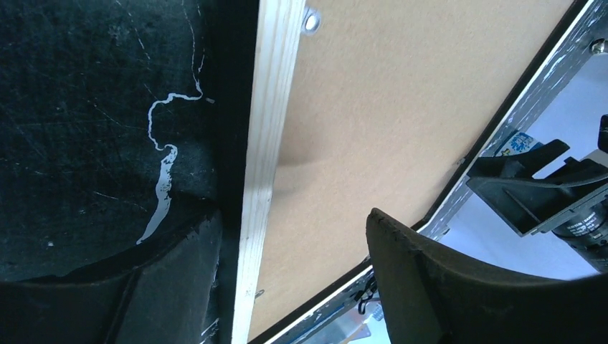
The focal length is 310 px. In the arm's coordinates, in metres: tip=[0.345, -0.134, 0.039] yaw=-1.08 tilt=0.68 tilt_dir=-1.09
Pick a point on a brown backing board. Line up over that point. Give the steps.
Brown backing board: at (410, 67)
Where the gripper would land: (277, 194)
Error right in the image ≈ 0.086 m
Error up in the image ≈ 0.039 m
Image right, in the arm's axes = (cos(yaw), sin(yaw)) = (cos(-1.08), sin(-1.08)) = (0.471, -0.882)
Image up, in the arm's axes = (-sin(yaw), cos(yaw)) = (0.882, 0.471)
Move = error right × image right + error up × image up = 0.086 × (0.471, -0.882) + 0.039 × (0.882, 0.471) = (0.075, -0.057) m
Goal = tip + move = (0.345, -0.134) + (0.075, -0.057) = (0.420, -0.191) m
Distance to move = √(0.075² + (-0.057)²) = 0.094 m
Lined up before moving (within 0.02 m)? 0.094 ≥ 0.02, so no
